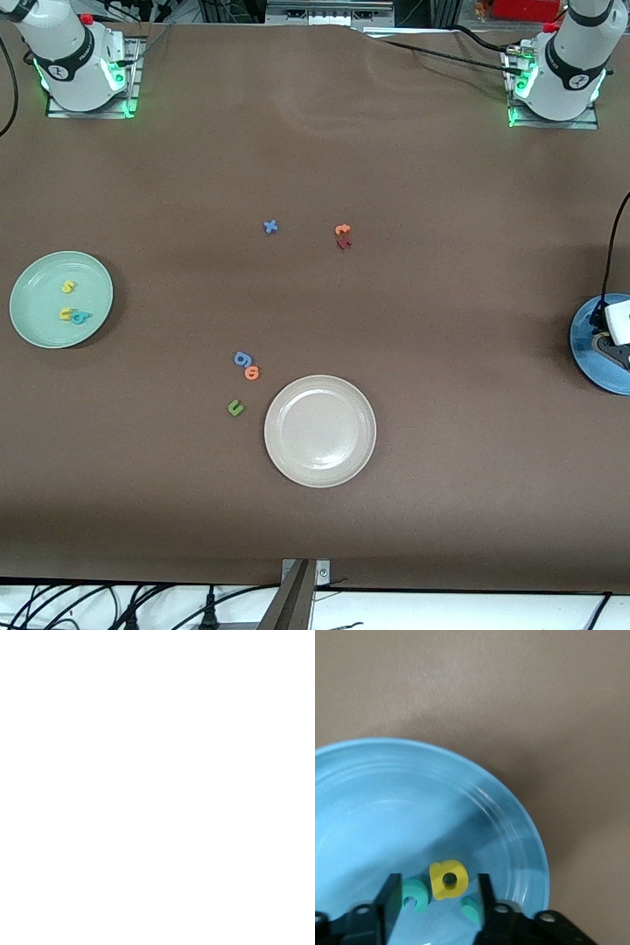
* **claw alignment to the blue plate @ (x=341, y=827):** 2.5 inches to the left, then 1.5 inches up.
* **measured depth of the blue plate @ (x=341, y=827):** 6.5 inches.
